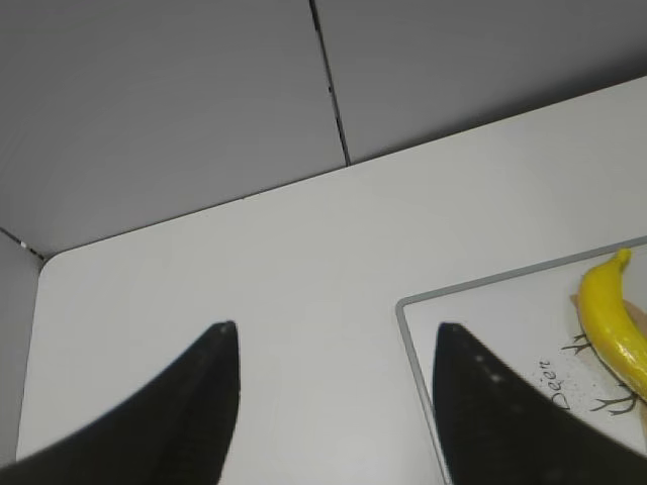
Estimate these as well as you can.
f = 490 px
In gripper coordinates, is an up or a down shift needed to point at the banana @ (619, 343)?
down
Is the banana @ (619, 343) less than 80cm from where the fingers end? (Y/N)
Y
